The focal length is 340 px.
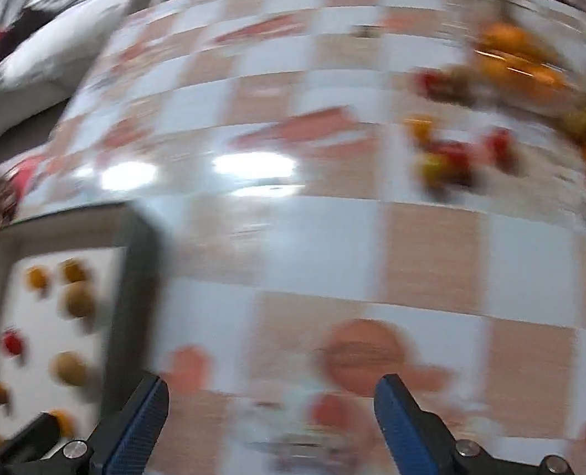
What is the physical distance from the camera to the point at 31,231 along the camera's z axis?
0.832 feet

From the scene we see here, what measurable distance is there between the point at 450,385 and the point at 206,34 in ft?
1.34

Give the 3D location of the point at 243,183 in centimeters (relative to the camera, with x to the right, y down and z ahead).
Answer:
(-3.4, -3.7, 23.2)

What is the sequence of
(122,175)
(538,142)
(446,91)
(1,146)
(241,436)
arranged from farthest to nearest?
(1,146), (122,175), (446,91), (538,142), (241,436)

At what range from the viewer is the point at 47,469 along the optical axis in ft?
0.16

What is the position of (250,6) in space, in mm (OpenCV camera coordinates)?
(-45, -286, 345)

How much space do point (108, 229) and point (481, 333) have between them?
10.43 inches

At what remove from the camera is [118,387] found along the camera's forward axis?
0.576ft

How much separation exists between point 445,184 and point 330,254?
86mm

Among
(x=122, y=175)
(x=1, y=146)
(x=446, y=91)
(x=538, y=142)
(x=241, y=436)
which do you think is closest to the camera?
(x=241, y=436)

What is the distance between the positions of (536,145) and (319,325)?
0.20 metres

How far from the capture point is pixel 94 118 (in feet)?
1.08

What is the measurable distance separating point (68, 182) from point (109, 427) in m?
0.31

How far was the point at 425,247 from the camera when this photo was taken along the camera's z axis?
7.28 inches

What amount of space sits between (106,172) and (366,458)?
30.7 centimetres

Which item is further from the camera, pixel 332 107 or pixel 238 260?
pixel 332 107

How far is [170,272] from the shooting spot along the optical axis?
217mm

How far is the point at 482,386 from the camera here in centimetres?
14.7

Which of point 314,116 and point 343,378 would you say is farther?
point 314,116

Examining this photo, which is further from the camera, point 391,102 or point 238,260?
point 391,102

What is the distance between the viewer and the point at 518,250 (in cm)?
17.1

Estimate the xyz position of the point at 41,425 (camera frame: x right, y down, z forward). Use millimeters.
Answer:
(-116, 82, 107)

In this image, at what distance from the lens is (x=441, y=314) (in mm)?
168
